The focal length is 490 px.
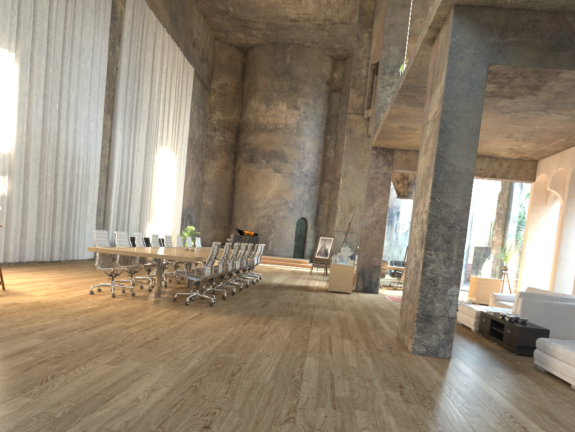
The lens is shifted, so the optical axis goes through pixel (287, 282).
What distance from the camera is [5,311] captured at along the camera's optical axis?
576cm

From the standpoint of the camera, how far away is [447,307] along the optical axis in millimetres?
5581

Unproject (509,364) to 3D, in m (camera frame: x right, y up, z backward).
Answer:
(2.52, -0.93, -5.62)

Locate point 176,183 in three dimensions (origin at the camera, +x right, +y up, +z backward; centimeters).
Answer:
(-495, 440, -2193)

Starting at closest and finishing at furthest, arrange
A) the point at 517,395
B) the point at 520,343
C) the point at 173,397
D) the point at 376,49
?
the point at 173,397
the point at 517,395
the point at 520,343
the point at 376,49

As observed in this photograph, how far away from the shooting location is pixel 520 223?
28.2m

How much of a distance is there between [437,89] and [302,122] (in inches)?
857

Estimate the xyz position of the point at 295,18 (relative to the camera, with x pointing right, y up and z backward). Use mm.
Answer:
(381, 12343, -23111)

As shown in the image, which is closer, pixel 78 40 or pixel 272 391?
pixel 272 391

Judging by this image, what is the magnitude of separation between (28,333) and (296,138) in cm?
2343

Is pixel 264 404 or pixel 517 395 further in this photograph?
pixel 517 395

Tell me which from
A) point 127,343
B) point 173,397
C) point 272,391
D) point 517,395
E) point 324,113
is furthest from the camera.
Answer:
point 324,113

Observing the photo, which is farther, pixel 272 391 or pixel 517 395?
pixel 517 395

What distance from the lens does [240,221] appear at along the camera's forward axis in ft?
90.4

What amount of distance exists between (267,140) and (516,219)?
13.9m

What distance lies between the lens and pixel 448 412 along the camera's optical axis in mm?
3625

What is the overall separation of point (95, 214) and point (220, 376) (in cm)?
1226

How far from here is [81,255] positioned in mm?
14044

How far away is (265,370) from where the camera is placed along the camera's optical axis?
14.1ft

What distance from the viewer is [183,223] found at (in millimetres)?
24246

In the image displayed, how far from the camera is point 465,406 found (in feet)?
12.5

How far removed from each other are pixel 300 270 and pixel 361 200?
4034mm

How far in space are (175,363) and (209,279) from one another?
465cm
